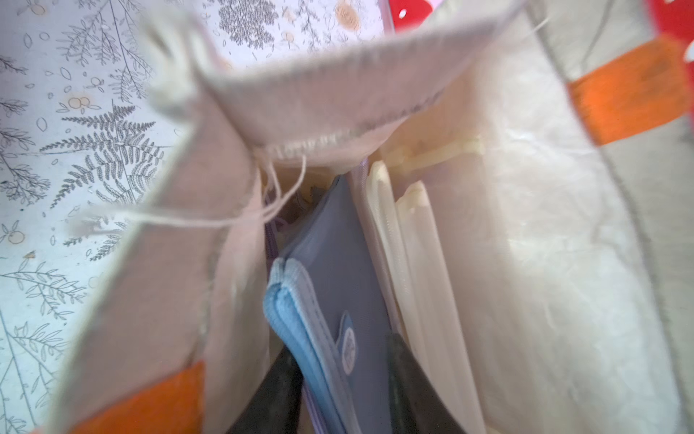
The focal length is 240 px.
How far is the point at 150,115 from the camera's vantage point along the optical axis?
0.225 m

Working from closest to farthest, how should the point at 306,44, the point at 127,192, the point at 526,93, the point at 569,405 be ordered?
the point at 526,93
the point at 569,405
the point at 127,192
the point at 306,44

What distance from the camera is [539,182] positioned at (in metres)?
0.147

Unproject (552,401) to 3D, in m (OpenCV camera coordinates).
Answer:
(0.146, 0.123, 0.169)

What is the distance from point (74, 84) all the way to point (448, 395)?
0.347 m

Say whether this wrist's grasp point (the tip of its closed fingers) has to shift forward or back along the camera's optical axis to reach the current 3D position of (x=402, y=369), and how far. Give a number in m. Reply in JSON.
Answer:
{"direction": "back", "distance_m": 0.021}

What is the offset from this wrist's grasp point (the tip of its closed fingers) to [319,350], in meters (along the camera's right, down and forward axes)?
(-0.007, -0.013, -0.024)

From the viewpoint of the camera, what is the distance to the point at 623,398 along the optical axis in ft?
0.453

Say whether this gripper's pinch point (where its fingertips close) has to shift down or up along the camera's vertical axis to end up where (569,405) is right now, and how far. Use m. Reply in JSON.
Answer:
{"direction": "down", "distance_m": 0.068}

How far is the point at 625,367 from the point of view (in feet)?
0.453

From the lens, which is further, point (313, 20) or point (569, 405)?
point (313, 20)

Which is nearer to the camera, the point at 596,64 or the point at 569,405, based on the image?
the point at 596,64

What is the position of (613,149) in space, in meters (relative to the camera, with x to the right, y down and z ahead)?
(0.135, -0.029, 0.121)

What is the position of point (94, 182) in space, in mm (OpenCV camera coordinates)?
(-205, -23, 200)

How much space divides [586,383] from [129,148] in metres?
0.378

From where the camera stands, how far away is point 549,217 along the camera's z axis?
16.1 centimetres

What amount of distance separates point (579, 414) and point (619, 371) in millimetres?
39

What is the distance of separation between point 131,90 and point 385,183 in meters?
0.252

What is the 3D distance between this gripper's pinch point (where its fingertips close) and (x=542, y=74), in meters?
0.141

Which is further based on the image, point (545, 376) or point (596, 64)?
point (545, 376)

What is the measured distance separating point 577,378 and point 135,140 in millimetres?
376

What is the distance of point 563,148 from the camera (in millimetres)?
129

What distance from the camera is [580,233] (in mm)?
154

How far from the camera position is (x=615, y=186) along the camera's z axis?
0.432 ft

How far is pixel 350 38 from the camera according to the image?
346mm

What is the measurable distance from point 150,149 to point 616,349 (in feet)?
1.202

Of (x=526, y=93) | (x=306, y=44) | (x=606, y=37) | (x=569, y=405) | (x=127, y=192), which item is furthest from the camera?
(x=306, y=44)
